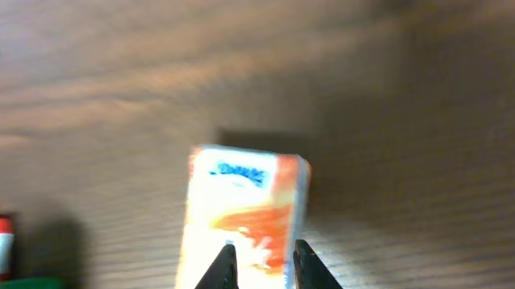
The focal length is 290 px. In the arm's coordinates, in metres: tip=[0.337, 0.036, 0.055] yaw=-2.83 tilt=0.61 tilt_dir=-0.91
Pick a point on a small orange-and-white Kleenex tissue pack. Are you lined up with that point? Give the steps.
Small orange-and-white Kleenex tissue pack: at (247, 184)
Going straight down, the gripper lands at: (272, 254)
Gap right in the picture ≈ -0.011 m
Gap up in the picture ≈ 0.029 m
Picture right, in the arm's axes = (cos(yaw), sin(yaw)) = (cos(-2.83), sin(-2.83)) = (-0.952, -0.307)
Picture up, in the arm's axes = (-sin(yaw), cos(yaw)) = (0.307, -0.952)
Move = gap right * picture right + gap up * picture up = -0.011 * (-0.952, -0.307) + 0.029 * (0.307, -0.952) = (0.019, -0.024) m
Target = tip + move = (0.337, 0.036) + (0.019, -0.024) = (0.356, 0.012) m
Length of the move = sqrt(0.019^2 + (-0.024)^2) = 0.031 m
Lined up (within 0.02 m)? 0.031 >= 0.02, so no
